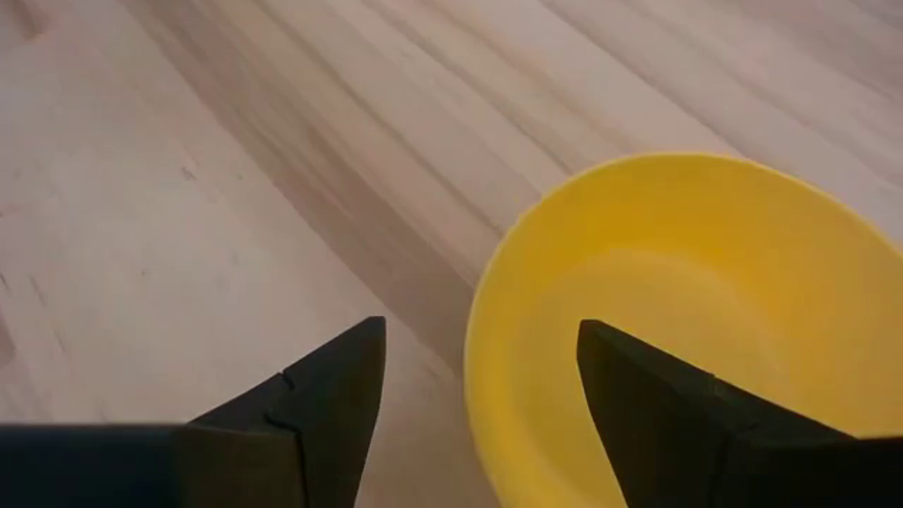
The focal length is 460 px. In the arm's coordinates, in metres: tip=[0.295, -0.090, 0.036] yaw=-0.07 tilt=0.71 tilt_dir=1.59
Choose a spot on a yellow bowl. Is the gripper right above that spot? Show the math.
Yellow bowl: pixel (687, 247)
Going straight down, the gripper lands at: (490, 345)
Gap right in the picture: about 0.069 m
Gap up in the picture: about 0.037 m
Picture right, in the arm's axes = (cos(yaw), sin(yaw)) = (cos(-0.07), sin(-0.07)) = (0.998, -0.070)
Picture up, in the arm's axes = (-sin(yaw), cos(yaw)) = (0.070, 0.998)
Move = gap right * picture right + gap up * picture up = 0.069 * (0.998, -0.070) + 0.037 * (0.070, 0.998) = (0.071, 0.032) m
New position = tip + move = (0.295, -0.090) + (0.071, 0.032) = (0.366, -0.058) m
Length of the move = sqrt(0.071^2 + 0.032^2) = 0.078 m
Lined up (within 0.02 m)? 0.078 >= 0.02, so no
